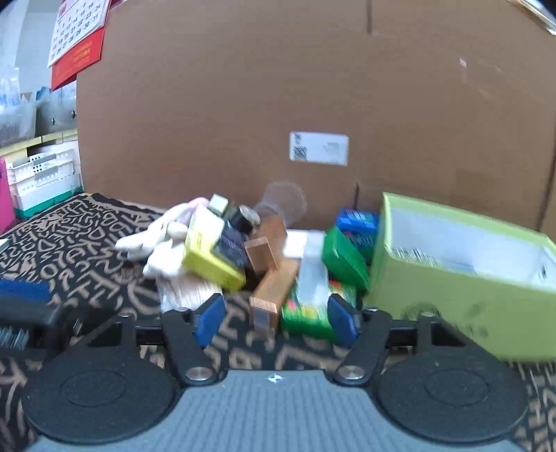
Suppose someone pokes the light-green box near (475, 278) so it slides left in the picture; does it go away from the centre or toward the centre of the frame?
toward the centre

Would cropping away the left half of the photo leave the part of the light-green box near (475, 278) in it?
yes

